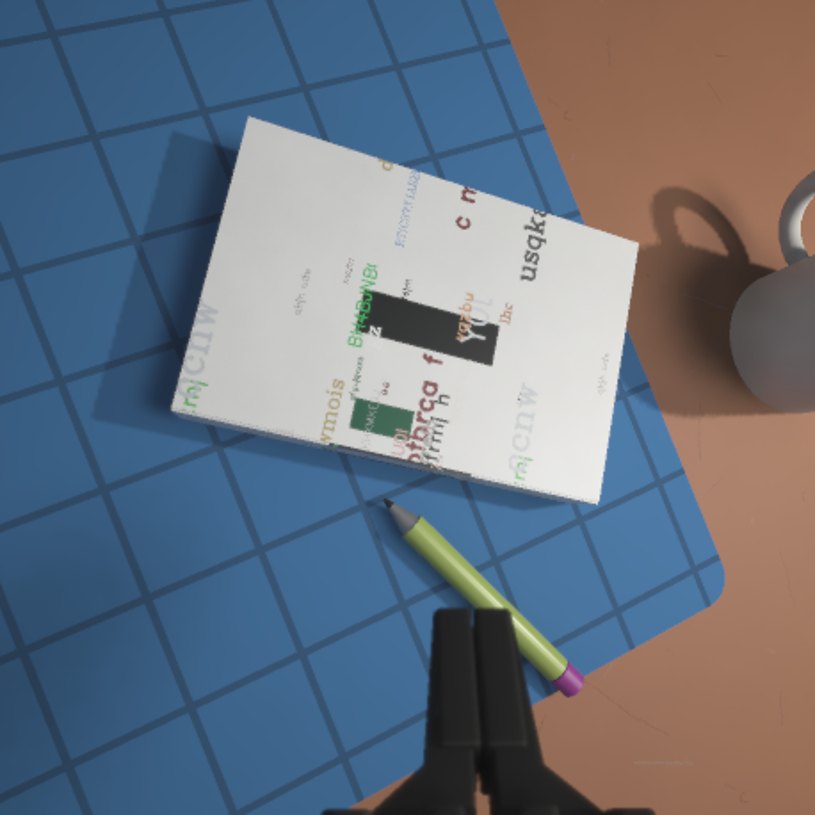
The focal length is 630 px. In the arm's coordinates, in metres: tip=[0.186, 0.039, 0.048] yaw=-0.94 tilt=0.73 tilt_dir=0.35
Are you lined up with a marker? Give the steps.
Marker: at (484, 597)
Where the gripper would land if lowered straight down: (367, 562)
Gap right in the picture ≈ 0.050 m
Gap up in the picture ≈ -0.015 m
Picture right, in the arm's axes = (cos(yaw), sin(yaw)) = (cos(-0.94), sin(-0.94)) = (0.590, -0.808)
Picture up, in the arm's axes = (-sin(yaw), cos(yaw)) = (0.808, 0.590)
Move = gap right · picture right + gap up · picture up = 0.050 · (0.590, -0.808) + (-0.015) · (0.808, 0.590) = (0.017, -0.049) m
New position = tip + move = (0.186, 0.039) + (0.017, -0.049) = (0.203, -0.010) m
Length of the move = √(0.017² + (-0.049)²) = 0.052 m
Lined up (within 0.02 m)? 0.052 ≥ 0.02, so no
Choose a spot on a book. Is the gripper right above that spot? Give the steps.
Book: at (408, 321)
Where the gripper would land if lowered straight down: (367, 562)
Gap right in the picture ≈ 0.012 m
Gap up in the picture ≈ 0.101 m
Picture right, in the arm's axes = (cos(yaw), sin(yaw)) = (cos(-0.94), sin(-0.94)) = (0.590, -0.808)
Picture up, in the arm's axes = (-sin(yaw), cos(yaw)) = (0.808, 0.590)
Move = gap right · picture right + gap up · picture up = 0.012 · (0.590, -0.808) + 0.101 · (0.808, 0.590) = (0.089, 0.050) m
New position = tip + move = (0.186, 0.039) + (0.089, 0.050) = (0.275, 0.089) m
Length of the move = √(0.089² + 0.050²) = 0.102 m
Lined up (within 0.02 m)? 0.102 ≥ 0.02, so no
